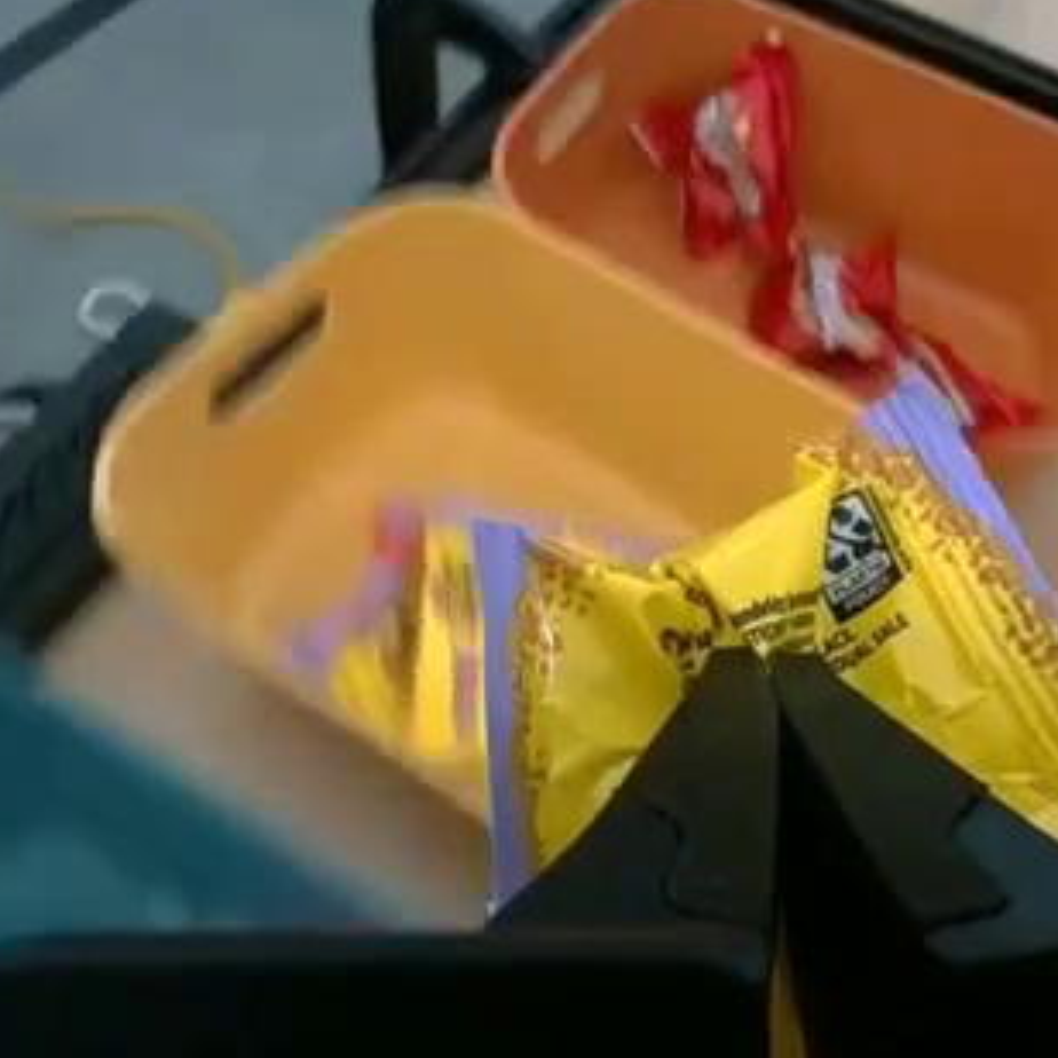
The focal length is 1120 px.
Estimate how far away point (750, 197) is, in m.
0.41
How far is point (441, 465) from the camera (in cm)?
36.1
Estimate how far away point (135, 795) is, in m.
0.23
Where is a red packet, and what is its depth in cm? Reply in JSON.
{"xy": [719, 139], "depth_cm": 40.5}
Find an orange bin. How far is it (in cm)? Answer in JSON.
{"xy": [451, 362], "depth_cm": 36.1}
